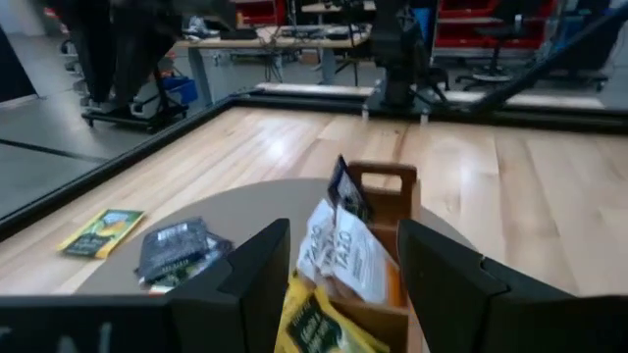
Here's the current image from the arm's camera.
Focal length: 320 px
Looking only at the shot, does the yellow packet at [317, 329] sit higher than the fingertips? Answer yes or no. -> No.
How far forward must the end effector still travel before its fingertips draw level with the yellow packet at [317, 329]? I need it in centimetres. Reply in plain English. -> Measured along the approach axis, the fingertips are short of the yellow packet at [317, 329] by 4.2 cm.
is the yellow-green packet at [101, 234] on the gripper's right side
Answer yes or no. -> no
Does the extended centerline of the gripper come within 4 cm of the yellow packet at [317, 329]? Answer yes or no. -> no
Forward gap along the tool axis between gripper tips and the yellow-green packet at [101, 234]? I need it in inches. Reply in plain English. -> Looking down the gripper's axis, the fingertips are behind the yellow-green packet at [101, 234] by 8.3 in.
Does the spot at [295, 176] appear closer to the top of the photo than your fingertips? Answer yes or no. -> Yes.
